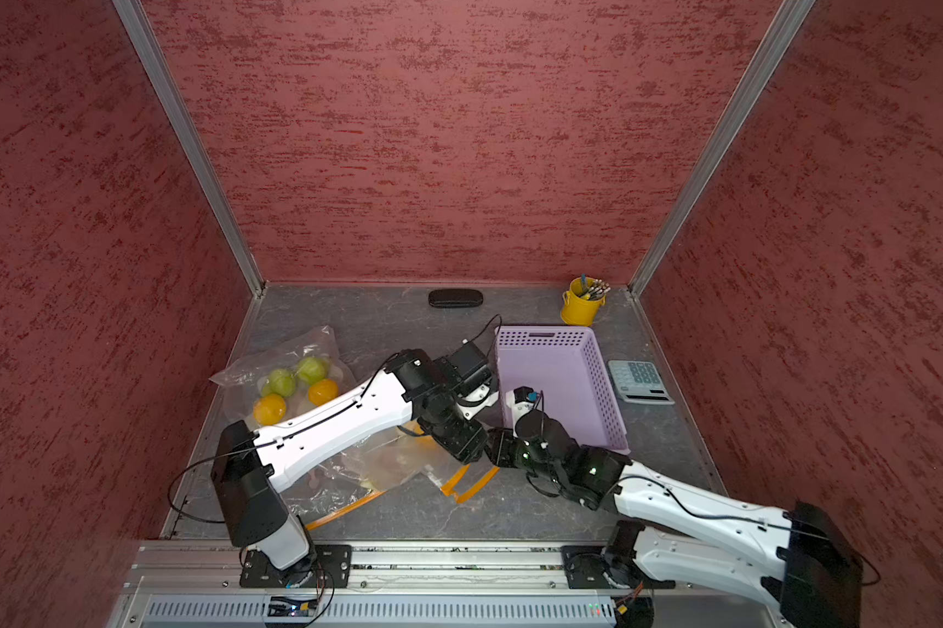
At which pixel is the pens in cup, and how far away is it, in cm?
(592, 289), 99.4 cm
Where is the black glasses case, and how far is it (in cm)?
(439, 297), 118.5 cm
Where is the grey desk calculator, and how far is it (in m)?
(636, 382), 0.998 m
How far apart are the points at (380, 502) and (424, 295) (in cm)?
60.4
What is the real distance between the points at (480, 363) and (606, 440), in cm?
52.6
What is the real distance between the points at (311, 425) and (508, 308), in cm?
83.6
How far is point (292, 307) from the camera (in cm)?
118.6
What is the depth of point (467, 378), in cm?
57.8
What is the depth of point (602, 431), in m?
0.930
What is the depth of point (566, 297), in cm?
109.7
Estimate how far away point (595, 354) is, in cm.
99.6
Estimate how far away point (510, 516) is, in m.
0.821
